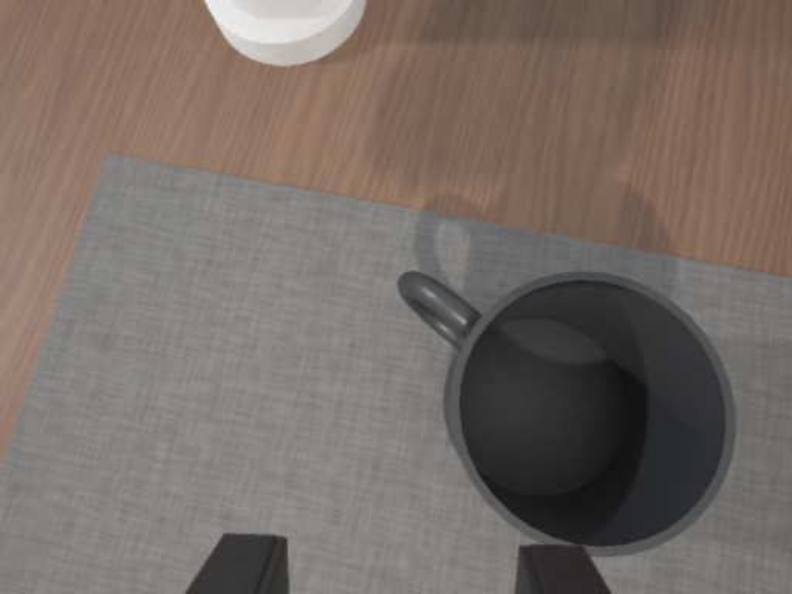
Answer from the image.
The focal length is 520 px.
How would you describe where the point at column 67, row 127 is, relative to the fingers, on all three gripper axes? (in cm) -> left 19.5 centimeters, up 8.2 centimeters, forward 23.9 centimeters
How far must you still advance to be level with the mug? (in cm) -> 15.8 centimeters
What is the remaining forward travel for the fingers to reach the point at column 718, row 543? (in cm) -> 13.4 centimeters
What forward advance puts the fingertips level with the point at column 604, row 520? (in cm) -> 9.2 centimeters
Say whether the arm needs to shift left or right to align with the mug. -> right
Relative to my fingertips, how far to the side is the point at column 604, row 520? (in cm) -> right 7.0 centimeters
